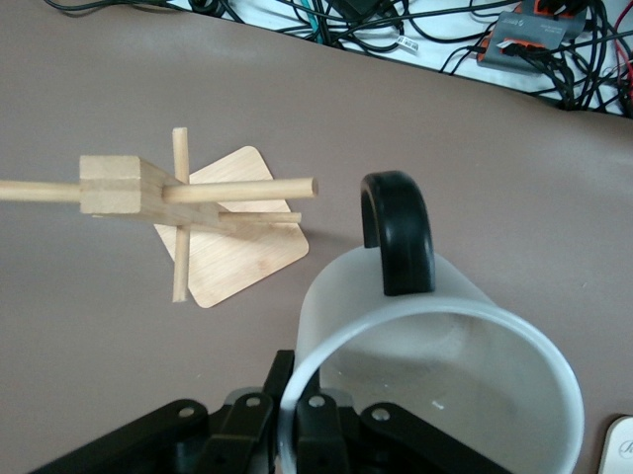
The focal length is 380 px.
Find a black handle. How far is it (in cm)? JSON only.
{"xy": [397, 226], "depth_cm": 11.4}
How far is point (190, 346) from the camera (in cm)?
49.4
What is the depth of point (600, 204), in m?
0.546
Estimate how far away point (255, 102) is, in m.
0.506
